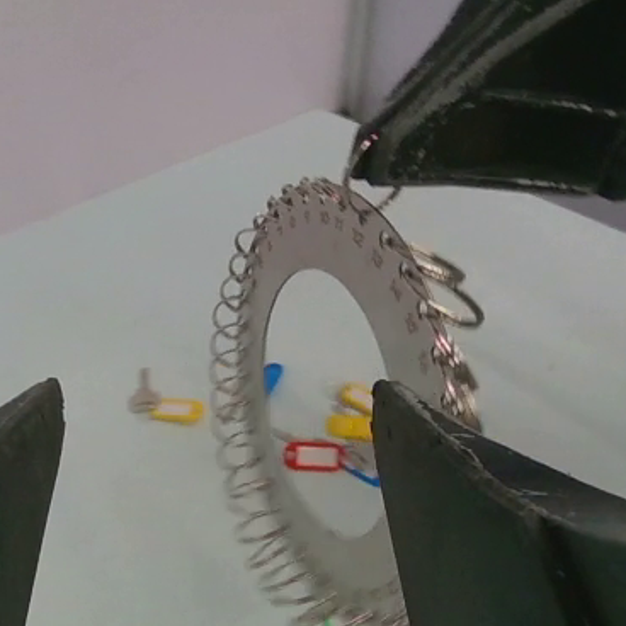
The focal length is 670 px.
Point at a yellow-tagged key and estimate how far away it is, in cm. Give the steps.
Position in the image: (176, 410)
Opposite edges: (156, 407), (203, 413)
Size in pixels = √((203 − 156)² + (413 − 407)²) = 47 px
True size ≈ 4.0 cm
Depth = focal length × true size ÷ size in pixels = 670 × 4.0 ÷ 47 = 57.0 cm
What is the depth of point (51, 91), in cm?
72.6
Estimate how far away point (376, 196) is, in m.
0.830
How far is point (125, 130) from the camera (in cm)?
81.5
